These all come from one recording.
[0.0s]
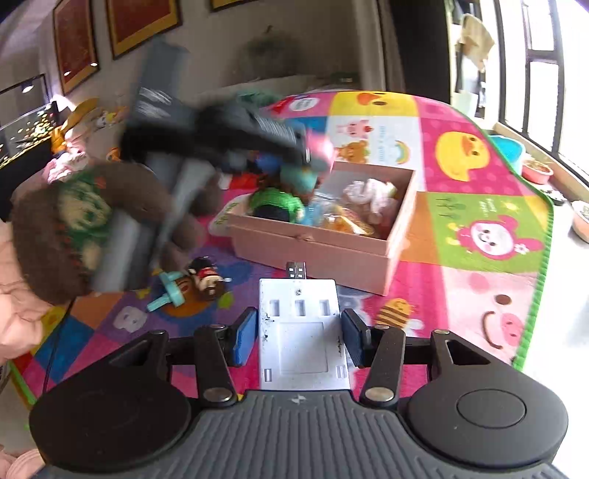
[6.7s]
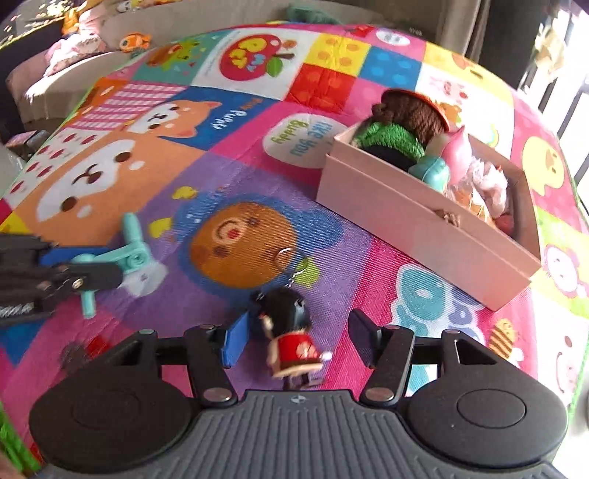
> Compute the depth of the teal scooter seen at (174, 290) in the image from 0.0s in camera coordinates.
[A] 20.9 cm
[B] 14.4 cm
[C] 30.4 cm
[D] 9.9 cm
[C]
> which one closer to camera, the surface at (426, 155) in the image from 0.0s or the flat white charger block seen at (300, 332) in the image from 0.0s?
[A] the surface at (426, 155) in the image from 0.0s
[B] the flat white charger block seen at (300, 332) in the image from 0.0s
[B]
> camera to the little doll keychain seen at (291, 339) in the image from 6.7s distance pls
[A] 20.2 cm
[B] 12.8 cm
[B]
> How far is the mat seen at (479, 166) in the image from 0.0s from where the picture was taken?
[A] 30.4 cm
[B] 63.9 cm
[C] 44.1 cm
[C]
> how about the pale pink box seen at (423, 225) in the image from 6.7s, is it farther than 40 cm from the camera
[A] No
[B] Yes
[A]
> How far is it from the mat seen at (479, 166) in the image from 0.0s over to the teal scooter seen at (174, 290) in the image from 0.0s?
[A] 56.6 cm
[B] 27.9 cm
[A]
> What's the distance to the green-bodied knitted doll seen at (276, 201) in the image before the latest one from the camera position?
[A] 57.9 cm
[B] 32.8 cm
[B]
